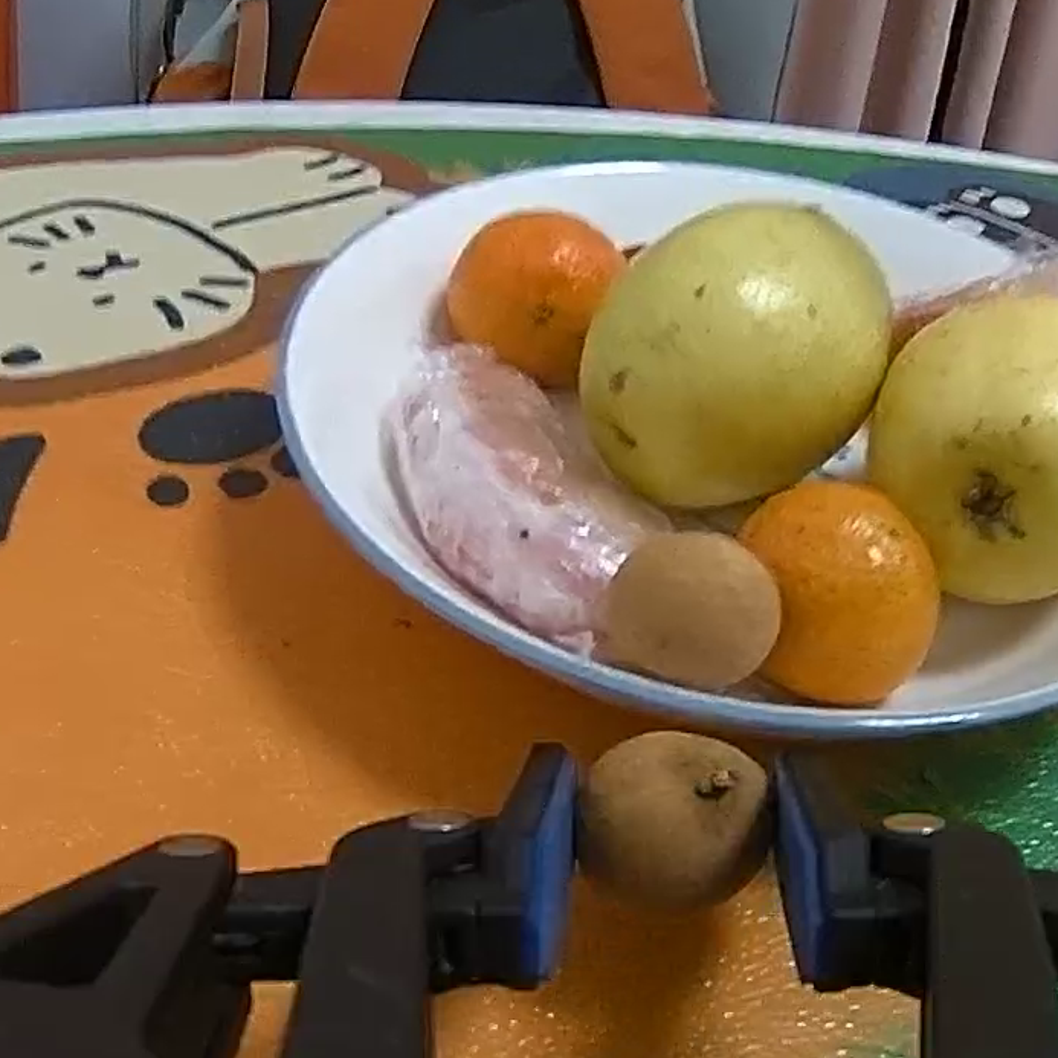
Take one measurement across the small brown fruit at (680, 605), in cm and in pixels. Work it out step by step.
Real size ≈ 2.9 cm
Edges: (606, 587), (781, 630)
Apparent size = √((781 − 606)² + (630 − 587)²) = 180 px
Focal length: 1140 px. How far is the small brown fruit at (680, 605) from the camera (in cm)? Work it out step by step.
Depth = focal length × real size ÷ apparent size = 1140 × 2.9 ÷ 180 = 18.4 cm
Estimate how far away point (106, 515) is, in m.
0.230
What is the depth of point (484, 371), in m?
0.244
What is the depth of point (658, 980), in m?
0.167
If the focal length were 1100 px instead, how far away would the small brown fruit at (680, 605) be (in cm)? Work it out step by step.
Depth = focal length × real size ÷ apparent size = 1100 × 2.9 ÷ 180 = 17.7 cm
